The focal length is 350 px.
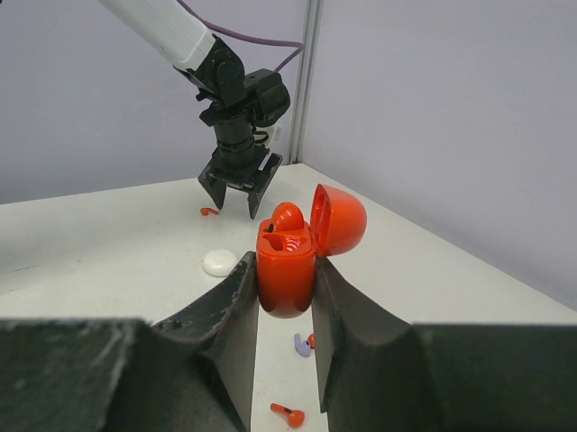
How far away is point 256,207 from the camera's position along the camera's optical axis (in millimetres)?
601

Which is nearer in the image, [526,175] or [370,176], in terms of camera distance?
[526,175]

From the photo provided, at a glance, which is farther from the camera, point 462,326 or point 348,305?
point 348,305

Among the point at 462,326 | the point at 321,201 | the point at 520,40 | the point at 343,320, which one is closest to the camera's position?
the point at 462,326

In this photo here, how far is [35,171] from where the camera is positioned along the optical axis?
2.159 feet

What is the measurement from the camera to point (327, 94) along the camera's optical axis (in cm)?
87.1

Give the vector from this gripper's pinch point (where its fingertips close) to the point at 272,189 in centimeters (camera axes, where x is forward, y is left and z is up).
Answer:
(62.5, 3.6, 8.2)

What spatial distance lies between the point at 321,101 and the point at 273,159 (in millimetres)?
356

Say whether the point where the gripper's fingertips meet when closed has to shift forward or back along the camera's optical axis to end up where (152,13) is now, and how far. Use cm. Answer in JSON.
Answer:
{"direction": "forward", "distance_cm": 22.7}

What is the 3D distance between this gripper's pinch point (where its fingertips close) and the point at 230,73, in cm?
37.3

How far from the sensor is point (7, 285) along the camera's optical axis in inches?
16.39

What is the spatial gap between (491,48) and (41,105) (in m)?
0.78

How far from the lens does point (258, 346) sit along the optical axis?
387 mm

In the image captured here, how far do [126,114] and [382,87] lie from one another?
0.53m

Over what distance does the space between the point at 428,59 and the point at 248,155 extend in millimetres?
392

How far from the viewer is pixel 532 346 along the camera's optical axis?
0.108 feet

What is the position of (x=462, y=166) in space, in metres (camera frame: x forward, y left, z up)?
(0.641, -0.316, 0.095)

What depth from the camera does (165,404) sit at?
0.04 m

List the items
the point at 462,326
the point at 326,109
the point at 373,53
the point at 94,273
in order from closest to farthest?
1. the point at 462,326
2. the point at 94,273
3. the point at 373,53
4. the point at 326,109

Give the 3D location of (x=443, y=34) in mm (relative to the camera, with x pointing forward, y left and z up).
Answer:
(620, -273, 329)

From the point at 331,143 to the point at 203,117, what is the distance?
0.46 metres

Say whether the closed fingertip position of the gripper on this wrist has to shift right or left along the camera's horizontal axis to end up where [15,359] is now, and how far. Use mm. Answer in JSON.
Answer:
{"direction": "left", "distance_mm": 24}

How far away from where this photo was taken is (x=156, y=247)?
20.68 inches

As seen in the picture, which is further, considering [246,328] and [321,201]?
[321,201]

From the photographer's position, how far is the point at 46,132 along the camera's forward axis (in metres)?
0.64

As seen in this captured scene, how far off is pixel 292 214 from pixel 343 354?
0.07m

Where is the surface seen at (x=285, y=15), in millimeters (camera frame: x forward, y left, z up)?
(816, 11, 476)
